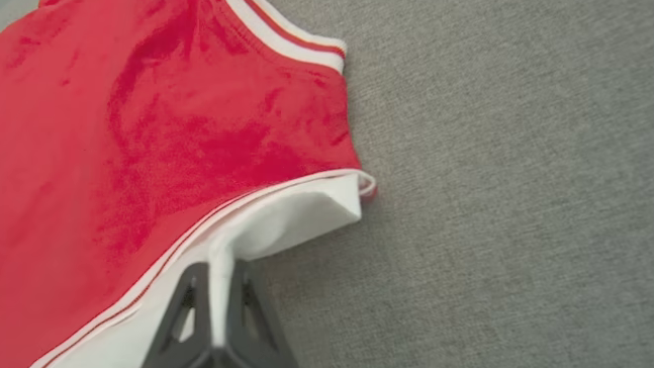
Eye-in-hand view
Q1. quick check: point (594,226) or point (405,138) closer to cam?
A1. Point (594,226) is nearer.

Q2. how far apart point (594,226) and point (405,138)
[centimeters]
A2. Just about 6.8 cm.

Q3. Checking: how far is point (516,95) from my camera right now? [centimeters]
A3. Its depth is about 20.1 cm.

Q4. Report the point-to-point distance between point (382,301) and point (246,82). [centimeters]
A4. About 11.6 cm apart.

Q5. So how far away from us is point (529,32) in this picture? [centimeters]
A5. I'd estimate 21.1 cm.

